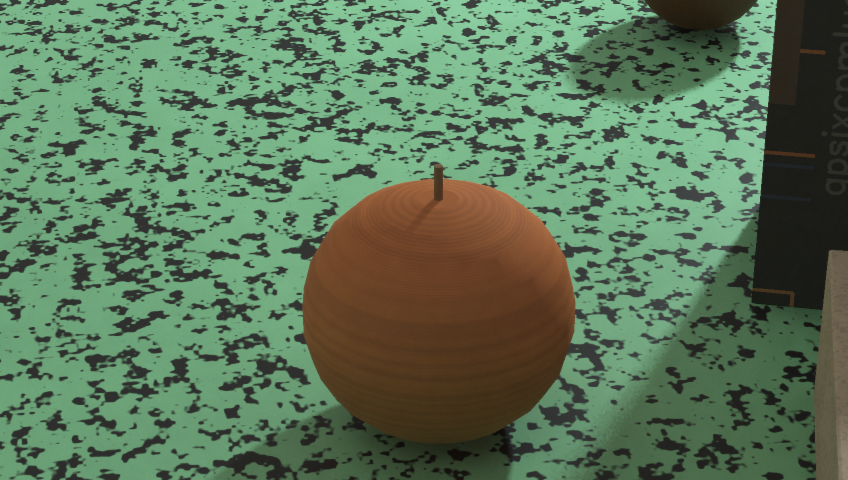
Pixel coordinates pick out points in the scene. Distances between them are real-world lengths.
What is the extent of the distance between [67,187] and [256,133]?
0.077m

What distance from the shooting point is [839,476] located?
1.584 ft

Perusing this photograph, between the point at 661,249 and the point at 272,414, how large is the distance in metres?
0.158

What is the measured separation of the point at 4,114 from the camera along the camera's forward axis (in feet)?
2.541

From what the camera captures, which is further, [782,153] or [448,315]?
[782,153]

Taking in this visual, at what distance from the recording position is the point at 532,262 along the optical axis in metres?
0.552

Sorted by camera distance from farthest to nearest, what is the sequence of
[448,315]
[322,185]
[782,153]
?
[322,185]
[782,153]
[448,315]

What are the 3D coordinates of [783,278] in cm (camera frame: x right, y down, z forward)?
(11.4, 1.2, 64.1)

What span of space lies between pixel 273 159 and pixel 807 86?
0.216 meters

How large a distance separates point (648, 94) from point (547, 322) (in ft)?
0.831

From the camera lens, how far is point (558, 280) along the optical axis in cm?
55.9

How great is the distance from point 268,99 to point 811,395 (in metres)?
0.273

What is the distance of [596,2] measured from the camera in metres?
0.869

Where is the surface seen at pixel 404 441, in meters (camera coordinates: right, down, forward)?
(-0.006, 0.058, 0.583)

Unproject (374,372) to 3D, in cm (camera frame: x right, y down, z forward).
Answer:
(-1.3, 3.6, 54.7)

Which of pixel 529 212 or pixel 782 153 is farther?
pixel 782 153

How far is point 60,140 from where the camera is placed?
755 millimetres

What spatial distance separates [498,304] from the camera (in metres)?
0.542

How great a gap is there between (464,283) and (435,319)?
0.49 inches

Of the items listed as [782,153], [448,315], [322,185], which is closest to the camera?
[448,315]

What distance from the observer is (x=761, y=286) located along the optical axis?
644 mm

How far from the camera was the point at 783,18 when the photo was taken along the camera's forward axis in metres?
0.600
